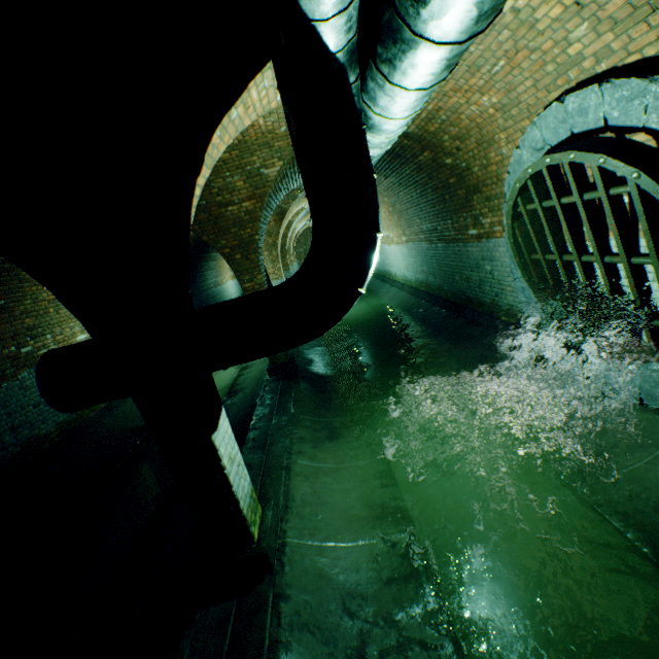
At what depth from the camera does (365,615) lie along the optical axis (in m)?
2.69

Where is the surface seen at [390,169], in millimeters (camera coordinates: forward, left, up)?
(8188, -1522, 3979)

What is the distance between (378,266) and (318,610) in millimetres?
16247

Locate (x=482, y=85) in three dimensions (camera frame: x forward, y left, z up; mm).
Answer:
(3959, -1837, 2926)

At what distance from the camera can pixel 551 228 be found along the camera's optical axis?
4.02 m

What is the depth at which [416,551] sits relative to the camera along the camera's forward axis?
3.15m

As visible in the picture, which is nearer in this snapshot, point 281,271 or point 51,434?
point 51,434

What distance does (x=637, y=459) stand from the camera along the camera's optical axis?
132 inches

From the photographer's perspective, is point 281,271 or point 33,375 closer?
point 33,375

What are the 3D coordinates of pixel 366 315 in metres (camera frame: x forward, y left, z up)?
(13.05, -1.45, 0.55)

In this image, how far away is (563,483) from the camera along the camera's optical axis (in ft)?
11.5

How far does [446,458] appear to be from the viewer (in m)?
4.39

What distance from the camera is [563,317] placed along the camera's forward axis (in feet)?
15.2

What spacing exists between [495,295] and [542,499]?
4204mm

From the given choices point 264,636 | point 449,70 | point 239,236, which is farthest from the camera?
point 239,236

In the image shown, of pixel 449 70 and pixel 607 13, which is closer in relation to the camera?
pixel 449 70

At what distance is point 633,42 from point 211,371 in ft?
14.6

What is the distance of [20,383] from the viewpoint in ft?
21.3

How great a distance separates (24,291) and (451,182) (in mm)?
8979

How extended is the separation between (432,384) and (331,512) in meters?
3.47

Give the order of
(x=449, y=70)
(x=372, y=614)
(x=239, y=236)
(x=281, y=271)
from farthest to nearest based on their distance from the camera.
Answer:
(x=281, y=271)
(x=239, y=236)
(x=372, y=614)
(x=449, y=70)

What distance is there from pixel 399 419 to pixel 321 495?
2101mm

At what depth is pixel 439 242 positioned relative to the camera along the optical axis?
8.66 meters
